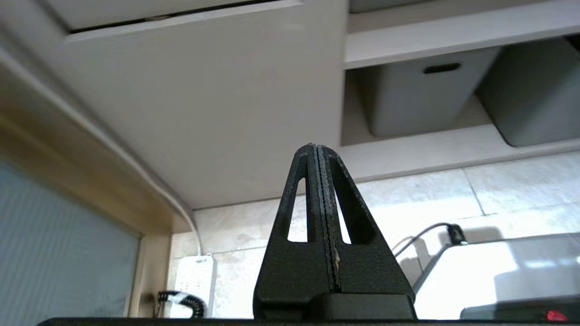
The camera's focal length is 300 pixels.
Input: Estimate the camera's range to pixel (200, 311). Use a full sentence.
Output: From the viewpoint of this photo, pixel (200, 311) is 66.0 cm away.
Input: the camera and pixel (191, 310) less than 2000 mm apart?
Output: Yes.
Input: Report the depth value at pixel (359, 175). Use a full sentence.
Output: In this image, the depth of pixel (359, 175) is roughly 80.4 cm.
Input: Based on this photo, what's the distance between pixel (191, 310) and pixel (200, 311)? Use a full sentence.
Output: The distance of pixel (191, 310) from pixel (200, 311) is about 2.5 cm.
